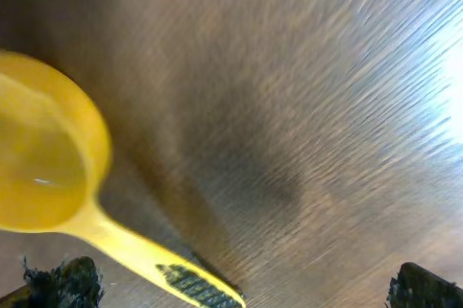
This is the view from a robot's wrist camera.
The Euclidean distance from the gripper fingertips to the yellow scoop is 0.095m.
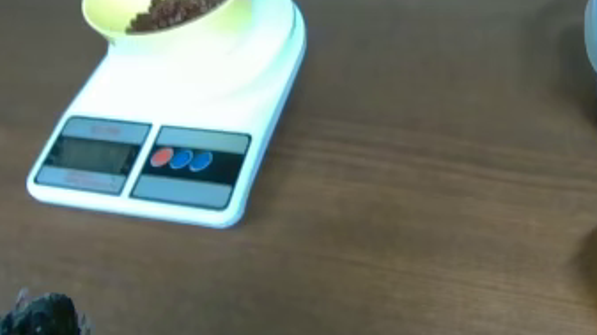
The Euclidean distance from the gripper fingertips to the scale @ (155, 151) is 0.314m.
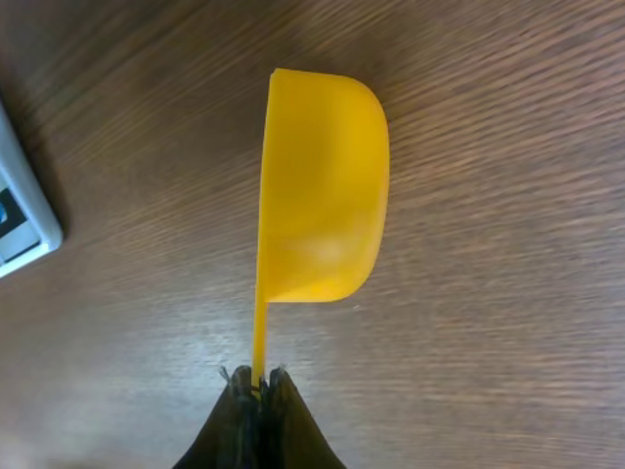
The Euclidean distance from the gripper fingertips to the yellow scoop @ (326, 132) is 0.066m.
